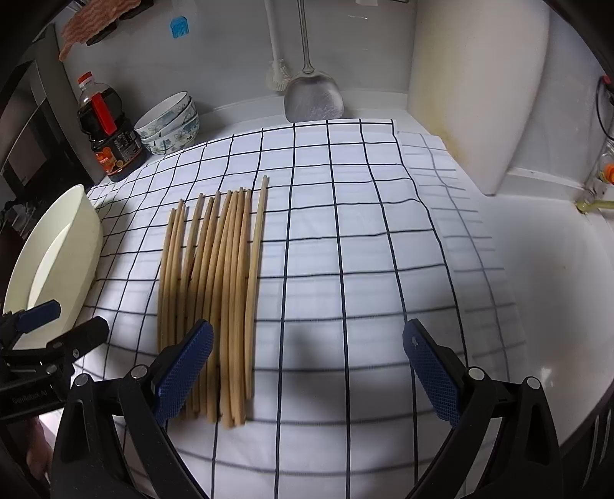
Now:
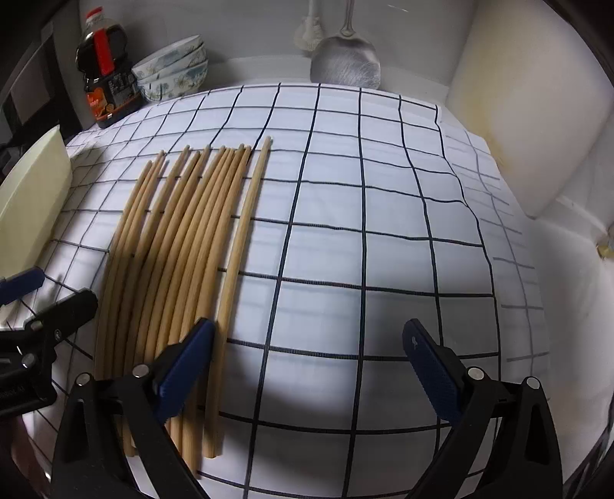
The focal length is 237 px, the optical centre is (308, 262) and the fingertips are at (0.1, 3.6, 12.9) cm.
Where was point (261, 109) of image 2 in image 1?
[252, 154]
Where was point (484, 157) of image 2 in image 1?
[439, 154]
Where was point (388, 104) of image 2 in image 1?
[352, 129]
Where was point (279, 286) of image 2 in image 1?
[286, 282]
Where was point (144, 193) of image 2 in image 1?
[177, 234]
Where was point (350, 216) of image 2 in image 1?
[328, 228]
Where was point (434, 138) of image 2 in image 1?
[393, 150]
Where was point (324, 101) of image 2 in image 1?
[299, 139]
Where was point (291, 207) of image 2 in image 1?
[286, 229]
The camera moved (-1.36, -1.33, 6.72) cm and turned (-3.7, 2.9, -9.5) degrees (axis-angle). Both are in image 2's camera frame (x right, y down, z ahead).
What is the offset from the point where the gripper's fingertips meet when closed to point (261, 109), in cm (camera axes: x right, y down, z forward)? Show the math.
Same point in image 1: (252, 154)
Lens distortion: too large to triangulate
Depth ≈ 21.5 cm
Right of the camera ≈ -5.0 cm
Down from the camera ≈ -16.6 cm
From the fingertips = (right, down, depth) − fingertips = (-5.0, -16.6, 21.5) − (0.1, 3.6, 12.9) = (-5.1, -20.2, 8.6) cm
Is that point where the fingertips would close? no
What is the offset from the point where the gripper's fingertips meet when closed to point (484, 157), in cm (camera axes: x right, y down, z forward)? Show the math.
Same point in image 1: (439, 154)
Lens distortion: too large to triangulate
Depth ≈ 19.8 cm
Right of the camera ≈ 20.6 cm
Down from the camera ≈ -12.2 cm
From the fingertips = (right, down, depth) − fingertips = (20.6, -12.2, 19.8) − (0.1, 3.6, 12.9) = (20.5, -15.8, 6.9) cm
Is that point where the fingertips would close? no
